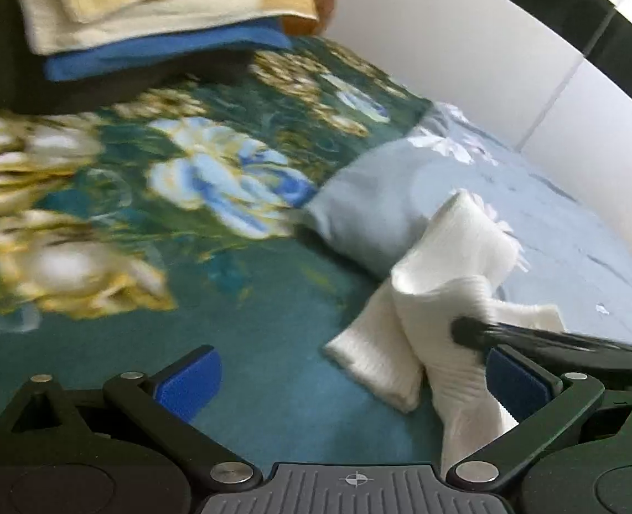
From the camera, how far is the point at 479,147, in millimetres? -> 1029 mm from the camera.
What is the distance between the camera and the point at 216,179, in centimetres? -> Maybe 38.7 cm.
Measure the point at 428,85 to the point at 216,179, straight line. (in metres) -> My estimate is 1.412 m.
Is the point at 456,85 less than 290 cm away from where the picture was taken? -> yes
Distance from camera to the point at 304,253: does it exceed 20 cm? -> yes
